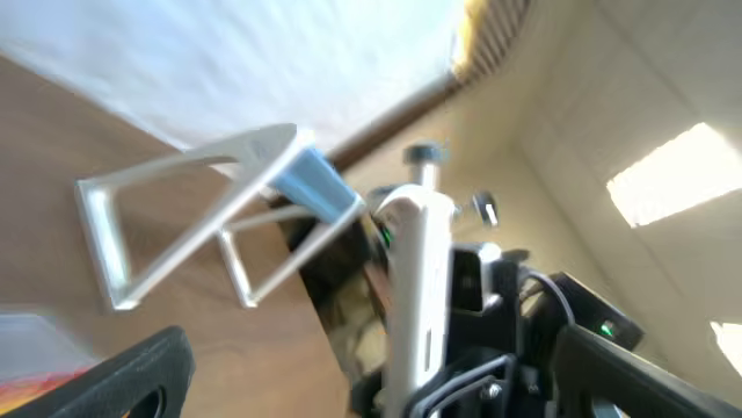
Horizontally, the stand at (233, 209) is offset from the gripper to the left.
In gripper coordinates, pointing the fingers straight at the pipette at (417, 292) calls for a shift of 2 centimeters right and 5 centimeters down.
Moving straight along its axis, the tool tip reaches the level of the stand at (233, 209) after 29 centimeters.
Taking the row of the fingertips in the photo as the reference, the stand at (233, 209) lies above it.
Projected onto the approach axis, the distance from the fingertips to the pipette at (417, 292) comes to 8 centimeters.
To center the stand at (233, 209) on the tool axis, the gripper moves 16 centimeters left and 11 centimeters down.
